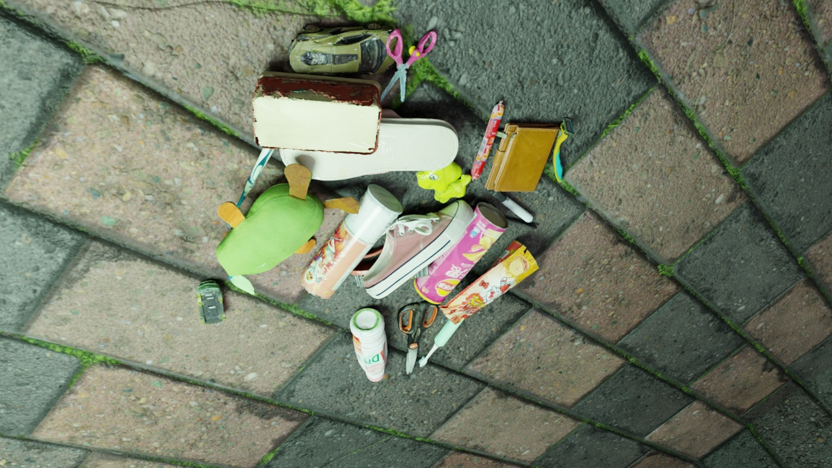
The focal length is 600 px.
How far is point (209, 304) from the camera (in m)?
1.015
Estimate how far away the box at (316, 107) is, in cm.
80.4
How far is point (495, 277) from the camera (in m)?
1.153
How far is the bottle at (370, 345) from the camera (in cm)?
123.0
